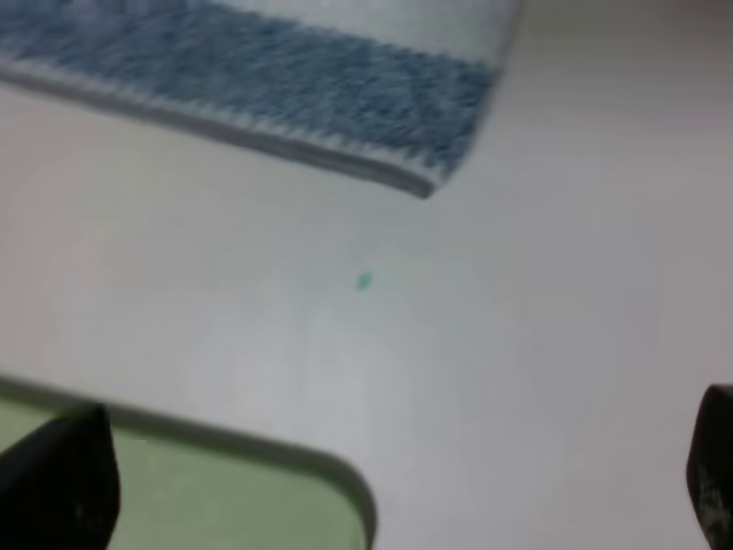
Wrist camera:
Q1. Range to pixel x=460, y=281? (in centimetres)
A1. About 32cm

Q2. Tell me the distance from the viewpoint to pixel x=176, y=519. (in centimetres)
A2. About 36cm

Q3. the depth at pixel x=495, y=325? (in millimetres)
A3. About 325mm

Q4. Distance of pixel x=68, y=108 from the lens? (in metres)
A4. About 0.34m

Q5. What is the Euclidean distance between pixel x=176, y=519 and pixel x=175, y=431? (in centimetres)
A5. About 5cm

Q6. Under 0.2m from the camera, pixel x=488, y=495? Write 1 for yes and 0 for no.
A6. 0

